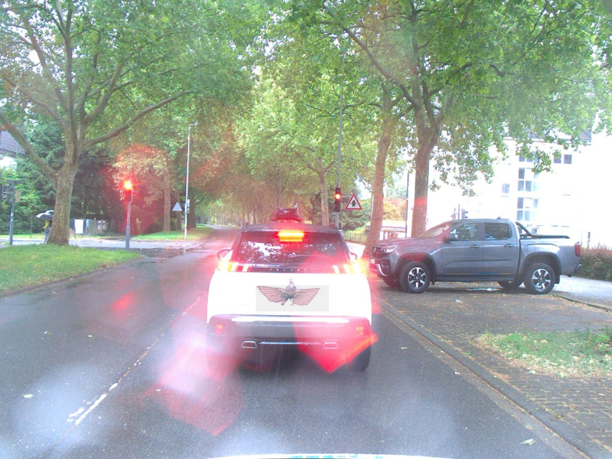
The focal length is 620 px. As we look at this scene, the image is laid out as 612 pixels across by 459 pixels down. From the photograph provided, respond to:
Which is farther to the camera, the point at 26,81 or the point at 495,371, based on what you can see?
the point at 26,81

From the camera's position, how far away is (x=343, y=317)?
244 inches

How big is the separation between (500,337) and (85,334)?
5.72m

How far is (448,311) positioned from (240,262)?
647cm

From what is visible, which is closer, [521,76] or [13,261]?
[521,76]

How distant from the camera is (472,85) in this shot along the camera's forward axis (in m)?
16.9

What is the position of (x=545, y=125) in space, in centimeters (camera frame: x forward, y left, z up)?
(1963, -761, 315)

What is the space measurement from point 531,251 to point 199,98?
19905mm

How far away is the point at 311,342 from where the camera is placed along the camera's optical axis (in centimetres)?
615

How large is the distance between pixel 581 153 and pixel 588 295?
23.0 ft

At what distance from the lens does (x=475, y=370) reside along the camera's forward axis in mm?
6809

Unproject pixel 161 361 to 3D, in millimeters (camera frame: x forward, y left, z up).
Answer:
(6041, 1413, -1229)

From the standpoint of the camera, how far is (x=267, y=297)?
615cm

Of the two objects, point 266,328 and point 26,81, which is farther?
point 26,81

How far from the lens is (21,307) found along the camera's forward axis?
415 inches

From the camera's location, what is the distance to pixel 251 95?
3256 centimetres

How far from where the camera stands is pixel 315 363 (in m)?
6.11

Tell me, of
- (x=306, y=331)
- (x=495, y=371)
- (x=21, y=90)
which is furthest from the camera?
(x=21, y=90)

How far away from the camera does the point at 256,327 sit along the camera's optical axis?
6.10 metres

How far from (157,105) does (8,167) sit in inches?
1210

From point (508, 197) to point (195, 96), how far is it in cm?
3412

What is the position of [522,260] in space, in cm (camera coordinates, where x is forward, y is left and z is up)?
(1546, -542, -73)

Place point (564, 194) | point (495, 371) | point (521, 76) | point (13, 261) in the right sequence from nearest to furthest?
point (495, 371) → point (521, 76) → point (13, 261) → point (564, 194)
